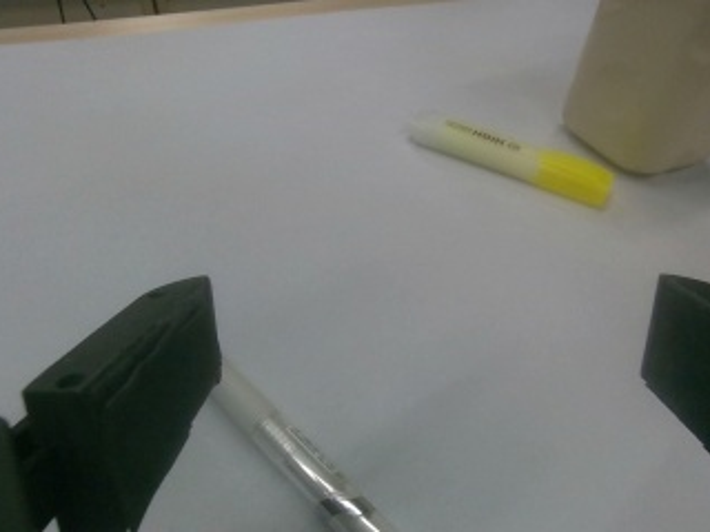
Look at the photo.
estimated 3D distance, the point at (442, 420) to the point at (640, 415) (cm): 7
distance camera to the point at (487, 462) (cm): 16
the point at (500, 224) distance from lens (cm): 24
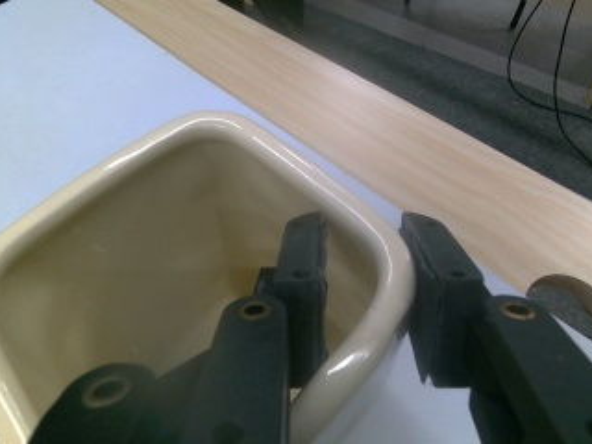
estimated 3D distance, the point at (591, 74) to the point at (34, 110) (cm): 157
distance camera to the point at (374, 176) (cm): 28
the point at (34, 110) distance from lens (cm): 32
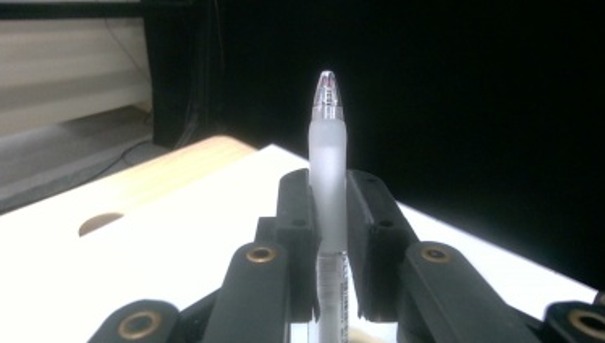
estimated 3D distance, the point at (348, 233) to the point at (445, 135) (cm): 68
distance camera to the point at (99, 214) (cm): 37
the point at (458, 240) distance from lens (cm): 39
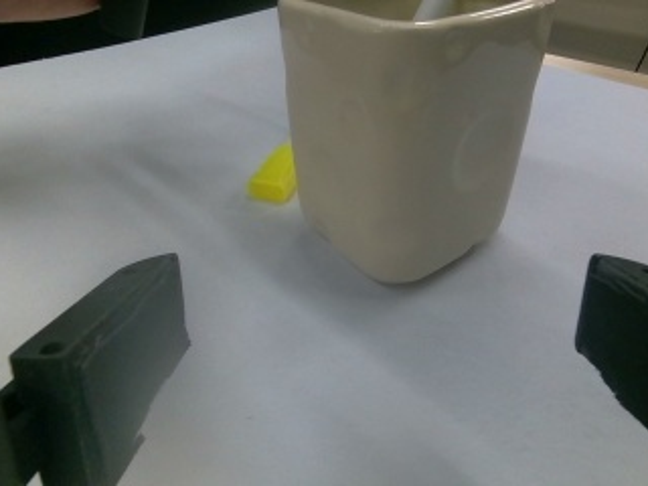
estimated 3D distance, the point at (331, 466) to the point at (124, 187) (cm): 21
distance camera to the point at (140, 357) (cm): 7
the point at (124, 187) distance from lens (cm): 27
